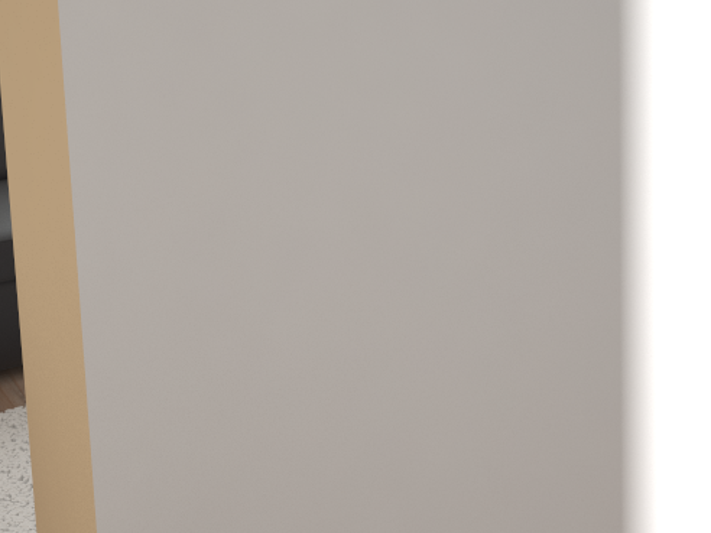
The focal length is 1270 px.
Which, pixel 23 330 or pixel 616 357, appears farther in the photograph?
pixel 616 357

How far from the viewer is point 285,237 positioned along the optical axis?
138 cm

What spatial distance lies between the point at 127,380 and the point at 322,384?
0.23 meters

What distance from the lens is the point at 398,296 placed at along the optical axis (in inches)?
57.9

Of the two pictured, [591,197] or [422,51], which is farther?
[591,197]

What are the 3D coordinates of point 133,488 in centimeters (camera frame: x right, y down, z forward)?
(-23, 23, 137)

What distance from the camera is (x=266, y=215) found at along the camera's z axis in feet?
4.45

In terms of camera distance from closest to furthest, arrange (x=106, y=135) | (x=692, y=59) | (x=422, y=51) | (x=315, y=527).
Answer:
(x=106, y=135)
(x=422, y=51)
(x=315, y=527)
(x=692, y=59)

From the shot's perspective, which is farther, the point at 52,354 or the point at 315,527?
the point at 315,527

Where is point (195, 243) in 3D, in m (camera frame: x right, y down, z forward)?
(-0.16, -0.02, 1.32)

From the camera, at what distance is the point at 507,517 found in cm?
164

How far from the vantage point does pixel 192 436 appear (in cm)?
139

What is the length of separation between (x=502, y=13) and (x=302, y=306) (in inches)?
15.7

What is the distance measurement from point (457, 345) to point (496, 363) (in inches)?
2.5

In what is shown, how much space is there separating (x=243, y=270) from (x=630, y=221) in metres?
0.53

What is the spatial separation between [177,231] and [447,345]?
0.38 m

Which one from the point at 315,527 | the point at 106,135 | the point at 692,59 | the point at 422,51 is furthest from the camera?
the point at 692,59

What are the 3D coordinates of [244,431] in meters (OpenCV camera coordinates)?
(-0.12, 0.17, 1.42)

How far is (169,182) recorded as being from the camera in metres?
1.29

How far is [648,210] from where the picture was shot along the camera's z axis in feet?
5.35

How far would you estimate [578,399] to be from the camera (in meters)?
1.65

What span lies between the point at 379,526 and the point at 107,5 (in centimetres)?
70

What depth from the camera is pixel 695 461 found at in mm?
1788
